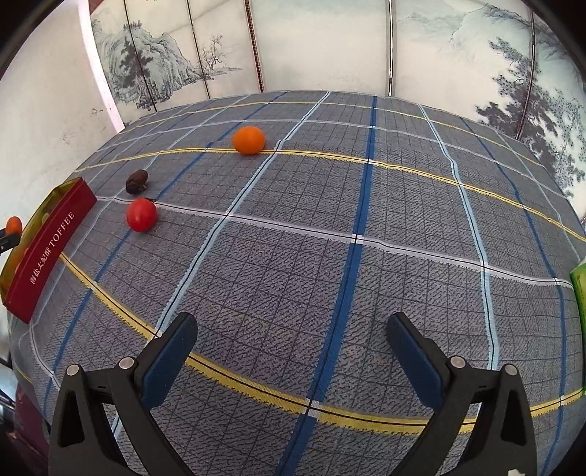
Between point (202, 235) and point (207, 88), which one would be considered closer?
point (202, 235)

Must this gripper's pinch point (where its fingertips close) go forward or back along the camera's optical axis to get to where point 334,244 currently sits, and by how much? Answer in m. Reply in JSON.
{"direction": "forward", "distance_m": 0.019}

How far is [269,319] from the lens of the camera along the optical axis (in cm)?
12.1

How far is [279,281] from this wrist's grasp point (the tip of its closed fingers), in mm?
20

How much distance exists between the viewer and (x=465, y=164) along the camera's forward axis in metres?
0.205

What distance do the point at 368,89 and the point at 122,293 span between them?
2.837ft

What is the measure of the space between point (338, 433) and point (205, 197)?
0.688 feet

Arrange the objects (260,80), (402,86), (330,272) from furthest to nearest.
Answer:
(260,80) → (402,86) → (330,272)

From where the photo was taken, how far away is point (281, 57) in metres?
0.608

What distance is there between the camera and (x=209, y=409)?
0.295 ft

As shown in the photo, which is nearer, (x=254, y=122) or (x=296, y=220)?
(x=296, y=220)

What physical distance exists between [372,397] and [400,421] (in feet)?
0.069

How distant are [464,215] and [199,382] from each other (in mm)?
231

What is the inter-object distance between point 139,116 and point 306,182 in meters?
1.792

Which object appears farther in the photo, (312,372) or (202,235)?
(202,235)

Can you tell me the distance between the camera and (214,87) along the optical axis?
897 mm

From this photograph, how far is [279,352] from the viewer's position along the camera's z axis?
0.108 metres

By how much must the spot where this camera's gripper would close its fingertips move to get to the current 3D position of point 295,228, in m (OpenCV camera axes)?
(0.001, -0.051, 0.032)

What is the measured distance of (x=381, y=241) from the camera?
14.5cm

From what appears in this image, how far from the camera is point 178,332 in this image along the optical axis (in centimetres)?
8.4

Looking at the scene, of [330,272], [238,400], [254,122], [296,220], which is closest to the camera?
[238,400]

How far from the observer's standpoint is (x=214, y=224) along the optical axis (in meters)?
0.174

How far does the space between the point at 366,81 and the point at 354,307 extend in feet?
2.656

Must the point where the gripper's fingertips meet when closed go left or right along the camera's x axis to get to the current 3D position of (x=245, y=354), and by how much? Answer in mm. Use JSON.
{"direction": "left", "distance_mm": 26}

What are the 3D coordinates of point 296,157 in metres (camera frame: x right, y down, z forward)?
(0.004, -0.095, 0.224)

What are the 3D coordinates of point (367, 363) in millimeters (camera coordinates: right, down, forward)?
(38, 58, 98)

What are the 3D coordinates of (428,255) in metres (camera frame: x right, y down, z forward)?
(0.093, 0.004, 0.134)
